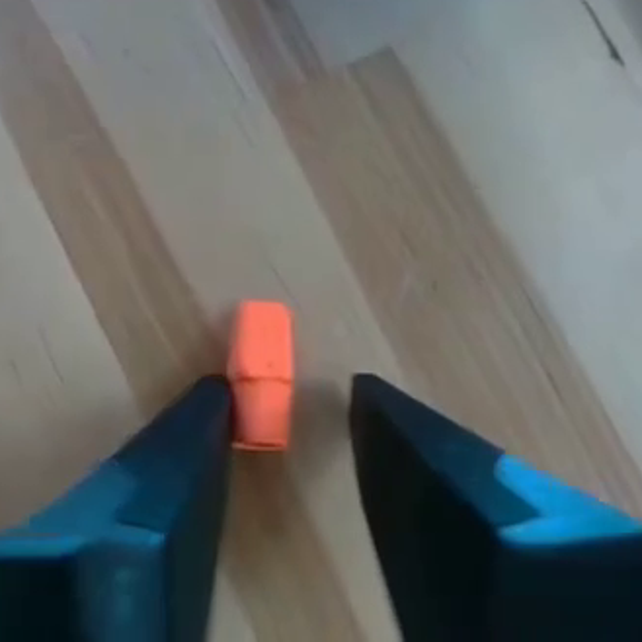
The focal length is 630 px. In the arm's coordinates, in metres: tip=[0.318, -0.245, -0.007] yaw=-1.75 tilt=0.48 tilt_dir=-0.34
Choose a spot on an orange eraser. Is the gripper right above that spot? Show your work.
Orange eraser: pixel (262, 369)
Spot straight below the gripper: (297, 398)
Error right in the picture ≈ -0.007 m
Error up in the picture ≈ 0.005 m
Picture right, in the arm's axes = (cos(yaw), sin(yaw)) = (cos(-1.75), sin(-1.75)) = (-0.178, -0.984)
Picture up, in the arm's axes = (-sin(yaw), cos(yaw)) = (0.984, -0.178)
Move = error right × picture right + error up × picture up = -0.007 × (-0.178, -0.984) + 0.005 × (0.984, -0.178) = (0.006, 0.006) m
Goal = tip + move = (0.318, -0.245) + (0.006, 0.006) = (0.324, -0.239) m
Length of the move = √(0.006² + 0.006²) = 0.008 m
Lined up (within 0.02 m)? 0.008 < 0.02, so yes
